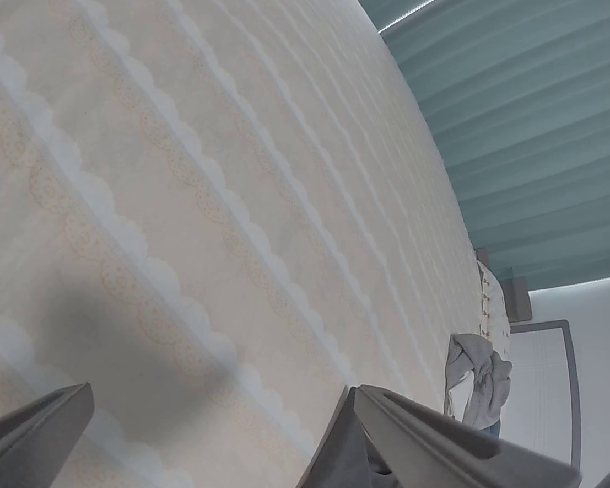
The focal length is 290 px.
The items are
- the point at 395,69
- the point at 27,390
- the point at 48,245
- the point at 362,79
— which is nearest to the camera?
the point at 27,390

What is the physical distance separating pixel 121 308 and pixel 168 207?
64 millimetres

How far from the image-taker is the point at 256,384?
17.5 cm

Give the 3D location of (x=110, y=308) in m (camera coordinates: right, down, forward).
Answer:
(-0.090, 0.031, 0.112)

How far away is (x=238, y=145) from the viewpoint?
0.687 ft

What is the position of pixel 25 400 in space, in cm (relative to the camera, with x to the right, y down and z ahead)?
(-10.9, 6.6, 7.0)

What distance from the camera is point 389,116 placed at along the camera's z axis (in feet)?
2.010

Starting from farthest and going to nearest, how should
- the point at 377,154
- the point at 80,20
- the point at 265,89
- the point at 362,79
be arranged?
the point at 362,79, the point at 377,154, the point at 265,89, the point at 80,20

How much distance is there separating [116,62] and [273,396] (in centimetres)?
24.9

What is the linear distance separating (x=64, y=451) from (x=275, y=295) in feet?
0.535

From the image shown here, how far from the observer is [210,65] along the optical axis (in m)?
0.205

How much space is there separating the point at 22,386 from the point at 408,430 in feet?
0.462

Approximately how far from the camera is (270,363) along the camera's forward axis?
189mm

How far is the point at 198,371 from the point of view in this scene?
0.470 ft

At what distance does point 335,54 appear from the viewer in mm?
454

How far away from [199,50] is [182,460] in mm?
292

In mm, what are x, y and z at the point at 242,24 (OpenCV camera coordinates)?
(-52, -235, 258)

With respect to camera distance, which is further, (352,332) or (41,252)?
(352,332)

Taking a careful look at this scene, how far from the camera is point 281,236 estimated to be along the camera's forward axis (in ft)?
0.739

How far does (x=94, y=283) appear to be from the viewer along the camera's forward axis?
10.8cm

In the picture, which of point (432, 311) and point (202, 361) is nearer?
point (202, 361)

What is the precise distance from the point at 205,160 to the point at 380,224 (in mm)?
274

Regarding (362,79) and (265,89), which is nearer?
(265,89)
